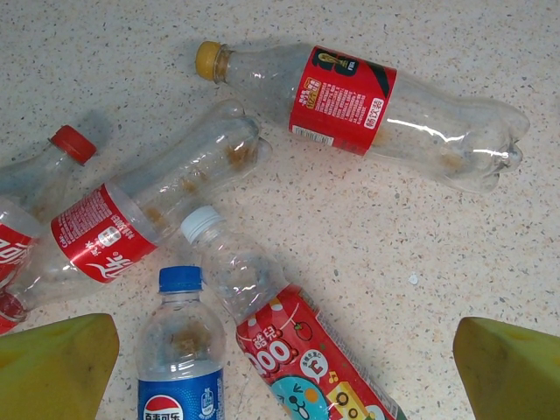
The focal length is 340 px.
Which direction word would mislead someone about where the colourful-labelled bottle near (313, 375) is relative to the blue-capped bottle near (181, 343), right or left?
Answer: Left.
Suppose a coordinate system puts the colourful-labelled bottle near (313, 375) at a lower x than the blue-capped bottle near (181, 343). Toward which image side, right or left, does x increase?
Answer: Left.
